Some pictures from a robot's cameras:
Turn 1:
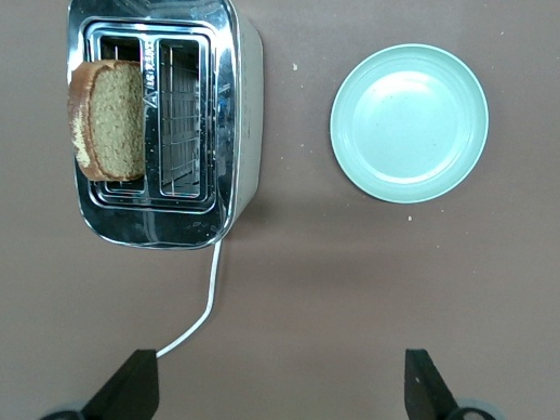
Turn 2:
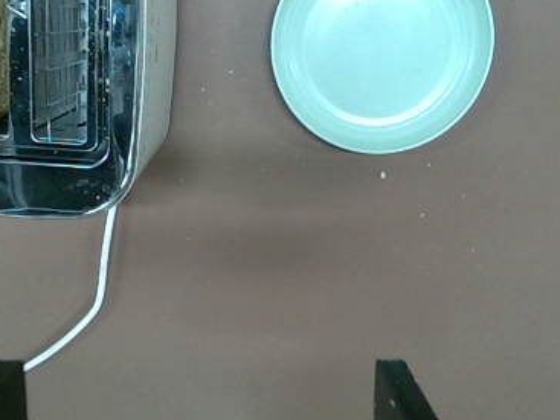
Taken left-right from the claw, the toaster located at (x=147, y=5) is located 50 mm to the left.
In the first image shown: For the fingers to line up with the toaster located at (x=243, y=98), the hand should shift 51 mm to the left.
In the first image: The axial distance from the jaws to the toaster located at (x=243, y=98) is 235 mm.
